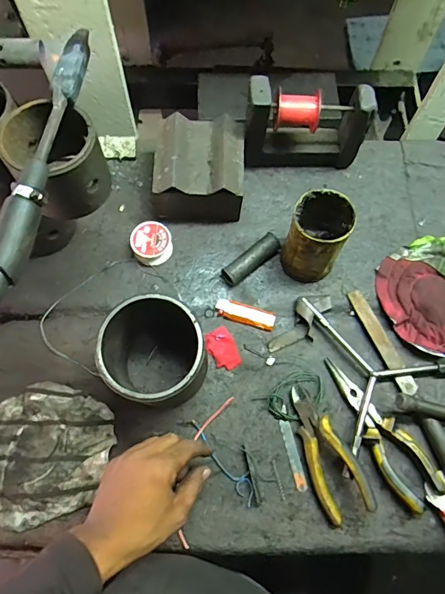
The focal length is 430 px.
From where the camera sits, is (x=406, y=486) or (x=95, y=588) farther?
(x=406, y=486)

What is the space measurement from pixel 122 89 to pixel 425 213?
557mm

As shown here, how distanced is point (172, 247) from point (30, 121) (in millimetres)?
242

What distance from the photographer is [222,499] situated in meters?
0.509

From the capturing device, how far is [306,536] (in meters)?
0.492

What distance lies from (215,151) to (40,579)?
503mm

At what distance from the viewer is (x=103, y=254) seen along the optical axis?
0.606 meters

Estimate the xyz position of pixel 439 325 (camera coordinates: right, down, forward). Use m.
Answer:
(0.284, 0.038, 0.557)

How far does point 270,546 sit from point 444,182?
587 mm

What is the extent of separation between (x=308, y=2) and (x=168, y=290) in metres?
1.733

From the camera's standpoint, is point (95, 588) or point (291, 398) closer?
point (95, 588)

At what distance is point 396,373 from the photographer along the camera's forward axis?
0.537m

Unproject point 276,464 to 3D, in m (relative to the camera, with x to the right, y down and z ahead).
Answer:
(0.066, 0.206, 0.523)

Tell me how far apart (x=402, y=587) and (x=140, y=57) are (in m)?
1.518

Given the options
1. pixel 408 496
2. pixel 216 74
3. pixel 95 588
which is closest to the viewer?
pixel 95 588

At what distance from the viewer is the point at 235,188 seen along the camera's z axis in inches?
21.83

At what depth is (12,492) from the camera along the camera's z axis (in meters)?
0.502

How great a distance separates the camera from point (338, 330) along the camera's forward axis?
1.927 ft

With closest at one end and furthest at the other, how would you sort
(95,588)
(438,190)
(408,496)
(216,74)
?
(95,588), (408,496), (438,190), (216,74)

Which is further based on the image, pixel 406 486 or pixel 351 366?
pixel 351 366

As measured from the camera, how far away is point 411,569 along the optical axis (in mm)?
1141

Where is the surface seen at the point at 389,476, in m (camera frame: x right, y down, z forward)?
(0.195, 0.209, 0.498)

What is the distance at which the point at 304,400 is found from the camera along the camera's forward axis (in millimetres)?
529
